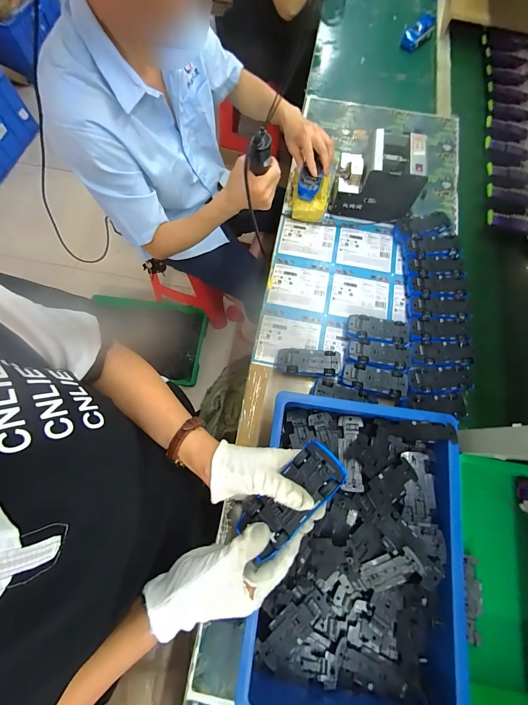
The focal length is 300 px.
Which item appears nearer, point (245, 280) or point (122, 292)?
point (245, 280)

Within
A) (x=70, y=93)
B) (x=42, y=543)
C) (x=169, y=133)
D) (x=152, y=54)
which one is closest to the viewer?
(x=42, y=543)

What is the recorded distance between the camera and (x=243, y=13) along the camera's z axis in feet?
4.237

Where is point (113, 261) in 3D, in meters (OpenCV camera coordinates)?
(-0.768, -0.465, 1.515)

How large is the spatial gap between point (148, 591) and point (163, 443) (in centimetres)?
14.2

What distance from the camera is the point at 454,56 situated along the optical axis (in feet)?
3.205

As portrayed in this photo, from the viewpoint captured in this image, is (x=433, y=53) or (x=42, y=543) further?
(x=433, y=53)

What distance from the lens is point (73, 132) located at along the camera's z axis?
0.522 meters

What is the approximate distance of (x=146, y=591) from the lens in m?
0.294

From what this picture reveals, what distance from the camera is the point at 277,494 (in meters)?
0.292

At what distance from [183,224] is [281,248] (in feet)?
0.778

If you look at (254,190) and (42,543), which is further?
(254,190)

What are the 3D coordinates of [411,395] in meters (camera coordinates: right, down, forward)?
(0.293, 0.086, 0.590)

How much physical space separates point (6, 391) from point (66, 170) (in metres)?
1.998

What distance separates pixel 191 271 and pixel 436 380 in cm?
73.8

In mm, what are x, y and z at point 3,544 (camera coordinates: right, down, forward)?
(-140, 103, 160)

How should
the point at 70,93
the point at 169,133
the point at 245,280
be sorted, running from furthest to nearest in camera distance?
the point at 245,280, the point at 169,133, the point at 70,93

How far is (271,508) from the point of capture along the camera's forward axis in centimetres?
31.0

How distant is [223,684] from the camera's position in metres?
0.485

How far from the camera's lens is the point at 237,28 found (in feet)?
4.361

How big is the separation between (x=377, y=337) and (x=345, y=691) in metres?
0.575

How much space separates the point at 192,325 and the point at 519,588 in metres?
1.285

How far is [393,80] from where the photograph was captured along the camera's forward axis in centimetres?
97.6
